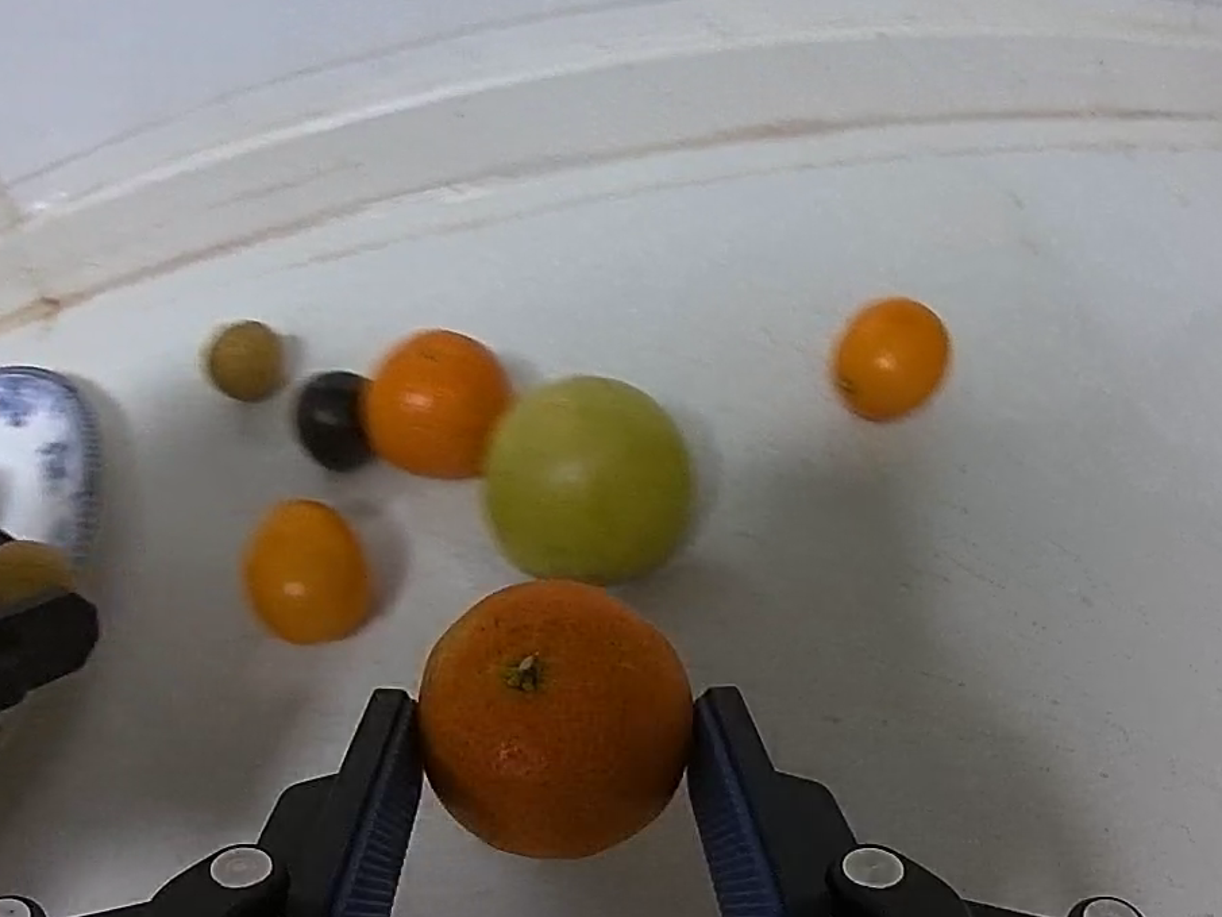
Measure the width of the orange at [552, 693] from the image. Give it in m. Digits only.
0.04
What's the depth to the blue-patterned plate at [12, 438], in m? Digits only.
0.27
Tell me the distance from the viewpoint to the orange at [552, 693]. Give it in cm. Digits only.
10
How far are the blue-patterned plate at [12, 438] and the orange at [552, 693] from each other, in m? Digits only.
0.27
